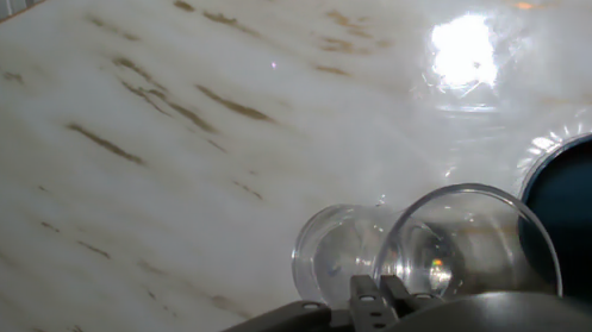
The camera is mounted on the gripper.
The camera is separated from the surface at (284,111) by 42 centimetres.
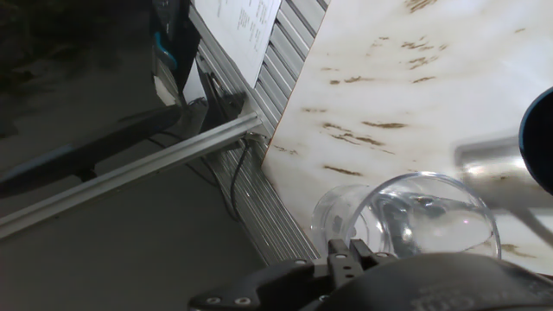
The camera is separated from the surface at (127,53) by 149 centimetres.
